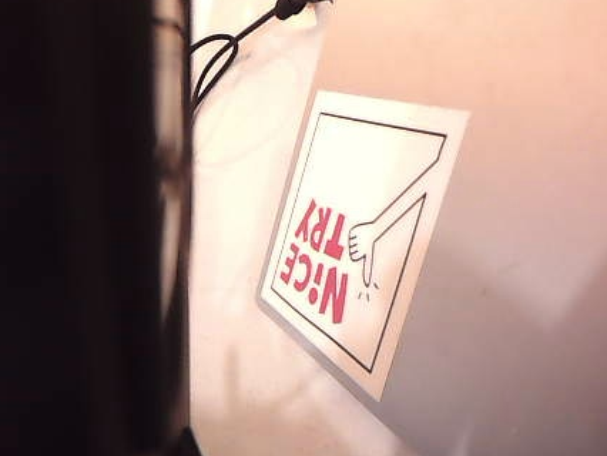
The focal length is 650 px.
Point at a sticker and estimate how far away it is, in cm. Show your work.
Position in the image: (365, 242)
Edges: (314, 350), (393, 100)
Span in the image = √((393 - 314)² + (350 - 100)²) = 262 px
True span ≈ 9.3 cm
Depth = focal length × true span / span in the image = 650 × 9.3 / 262 = 23.1 cm
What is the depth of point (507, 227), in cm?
16.5
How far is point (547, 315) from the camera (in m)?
0.150
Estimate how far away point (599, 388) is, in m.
0.136
